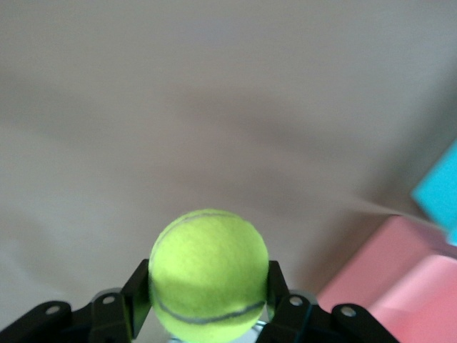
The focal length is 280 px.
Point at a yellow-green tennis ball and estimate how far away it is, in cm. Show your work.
Location: (208, 261)
Endpoints: (149, 276), (266, 276)
Size in pixels = 266 - 149 = 117 px
Actual size ≈ 5.8 cm
Distance = focal length * actual size / size in pixels = 280 * 5.8 / 117 = 13.9 cm
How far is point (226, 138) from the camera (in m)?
0.415
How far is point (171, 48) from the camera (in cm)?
35.3
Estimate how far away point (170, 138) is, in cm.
40.7
